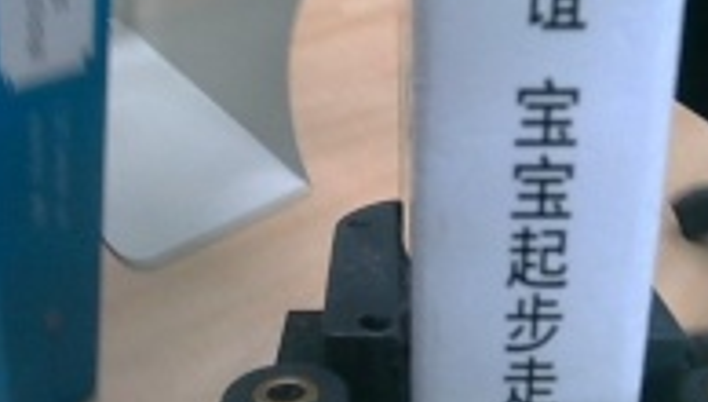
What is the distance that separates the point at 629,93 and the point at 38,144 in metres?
0.131

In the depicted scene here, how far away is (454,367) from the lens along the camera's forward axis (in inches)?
2.62

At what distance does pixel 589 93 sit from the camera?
0.197ft

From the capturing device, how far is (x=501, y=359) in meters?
0.066

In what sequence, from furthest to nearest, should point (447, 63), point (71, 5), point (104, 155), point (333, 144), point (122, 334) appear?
point (333, 144) → point (122, 334) → point (104, 155) → point (71, 5) → point (447, 63)

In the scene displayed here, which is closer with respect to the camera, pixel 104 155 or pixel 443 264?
pixel 443 264

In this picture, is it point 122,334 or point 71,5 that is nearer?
point 71,5

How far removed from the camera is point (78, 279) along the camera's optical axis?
7.76 inches

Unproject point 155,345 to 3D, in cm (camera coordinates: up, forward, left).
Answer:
(-4.7, 25.7, 6.4)

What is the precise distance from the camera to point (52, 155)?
0.545ft

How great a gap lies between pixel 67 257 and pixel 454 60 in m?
0.151

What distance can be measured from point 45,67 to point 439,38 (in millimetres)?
112

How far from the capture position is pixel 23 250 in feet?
0.578

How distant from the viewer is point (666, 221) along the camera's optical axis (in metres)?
0.382

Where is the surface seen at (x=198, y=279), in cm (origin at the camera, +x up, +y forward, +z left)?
(-2.8, 28.3, 5.5)

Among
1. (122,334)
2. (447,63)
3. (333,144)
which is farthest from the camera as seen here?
(333,144)

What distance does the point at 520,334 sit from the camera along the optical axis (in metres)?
0.065

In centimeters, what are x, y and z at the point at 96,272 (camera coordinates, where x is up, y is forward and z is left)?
(-1.8, 20.2, 6.5)

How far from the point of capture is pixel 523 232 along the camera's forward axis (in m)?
0.063
